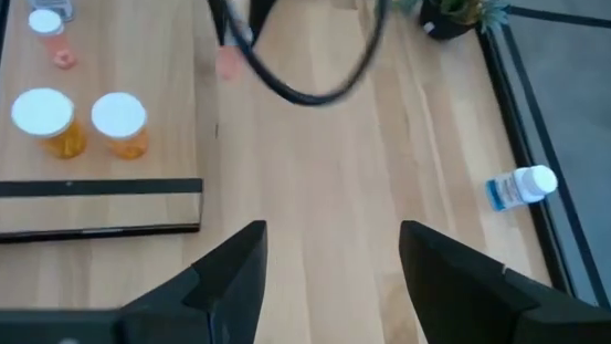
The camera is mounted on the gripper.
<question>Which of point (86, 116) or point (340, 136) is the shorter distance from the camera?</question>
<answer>point (86, 116)</answer>
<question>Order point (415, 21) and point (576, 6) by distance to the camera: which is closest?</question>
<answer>point (415, 21)</answer>
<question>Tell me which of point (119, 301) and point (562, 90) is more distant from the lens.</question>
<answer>point (562, 90)</answer>
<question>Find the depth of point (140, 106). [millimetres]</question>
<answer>325 mm</answer>
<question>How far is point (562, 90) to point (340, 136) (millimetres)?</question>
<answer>2215 mm</answer>
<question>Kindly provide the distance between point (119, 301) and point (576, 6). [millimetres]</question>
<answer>3122 mm</answer>
